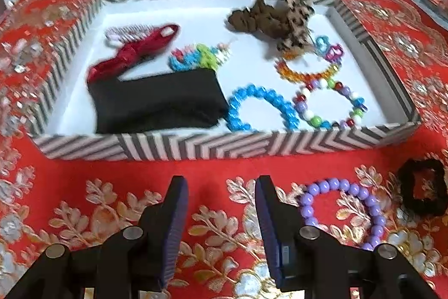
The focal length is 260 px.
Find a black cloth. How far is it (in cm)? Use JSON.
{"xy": [174, 99], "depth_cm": 19.5}
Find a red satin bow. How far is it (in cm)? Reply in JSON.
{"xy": [136, 51], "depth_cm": 24.0}
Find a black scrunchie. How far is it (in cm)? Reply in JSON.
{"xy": [434, 207], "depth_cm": 16.6}
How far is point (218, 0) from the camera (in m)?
0.322
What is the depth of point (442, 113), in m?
0.245
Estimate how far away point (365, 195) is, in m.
0.176
